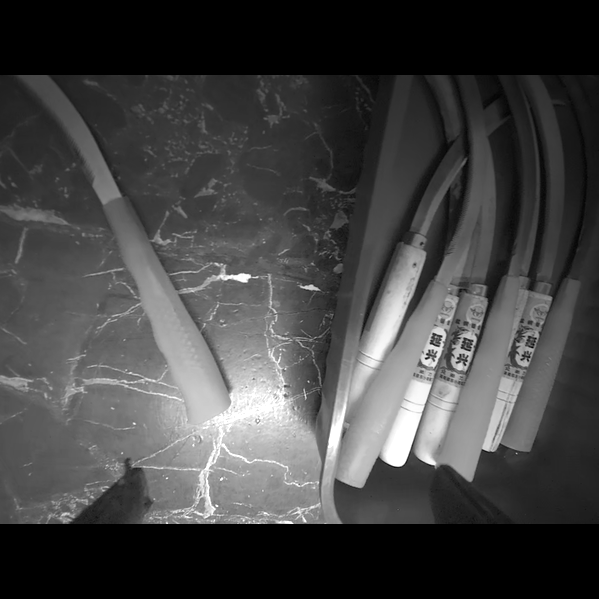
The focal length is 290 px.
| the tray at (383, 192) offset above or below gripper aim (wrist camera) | up by 7.5 cm |
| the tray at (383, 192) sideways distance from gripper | right by 4.4 cm |
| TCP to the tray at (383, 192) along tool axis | 8.4 cm |
